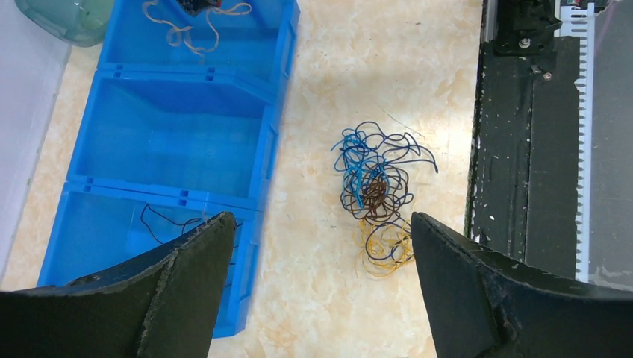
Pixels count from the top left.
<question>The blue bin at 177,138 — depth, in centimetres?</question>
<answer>50.9</answer>
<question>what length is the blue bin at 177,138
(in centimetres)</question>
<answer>25.0</answer>
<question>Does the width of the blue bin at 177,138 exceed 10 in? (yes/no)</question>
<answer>No</answer>
